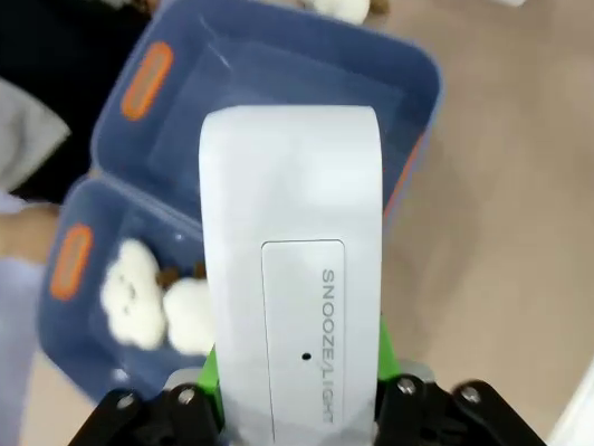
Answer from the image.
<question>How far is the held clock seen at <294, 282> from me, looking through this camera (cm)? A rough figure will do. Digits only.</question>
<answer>10</answer>
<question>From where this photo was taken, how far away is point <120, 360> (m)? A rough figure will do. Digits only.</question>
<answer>0.42</answer>
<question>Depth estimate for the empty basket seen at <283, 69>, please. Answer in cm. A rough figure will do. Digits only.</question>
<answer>40</answer>
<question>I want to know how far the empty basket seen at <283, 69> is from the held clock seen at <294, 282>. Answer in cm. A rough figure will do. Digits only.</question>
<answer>35</answer>
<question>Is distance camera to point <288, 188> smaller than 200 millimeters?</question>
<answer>Yes.</answer>
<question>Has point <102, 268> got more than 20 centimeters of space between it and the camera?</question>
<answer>Yes.</answer>
